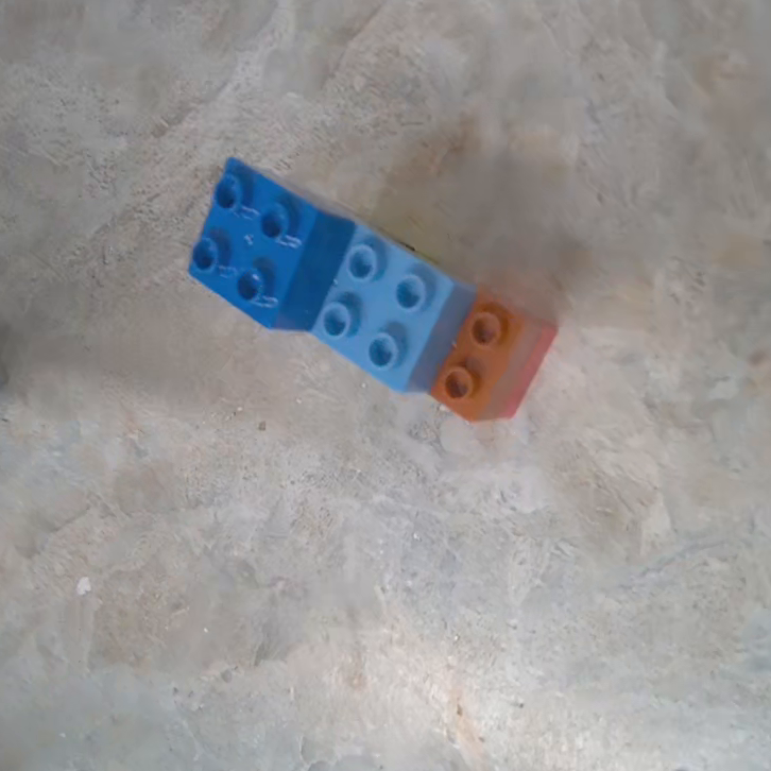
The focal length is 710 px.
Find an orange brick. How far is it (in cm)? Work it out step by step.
Location: (506, 341)
Endpoints: (465, 417), (517, 312)
Size in the image = sqrt((517 - 465)^2 + (417 - 312)^2) = 117 px
Actual size ≈ 3.2 cm
Depth = focal length * actual size / size in the image = 710 * 3.2 / 117 = 19.4 cm
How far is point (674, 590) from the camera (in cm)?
22.3
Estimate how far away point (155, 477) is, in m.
0.31
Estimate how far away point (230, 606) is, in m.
0.29
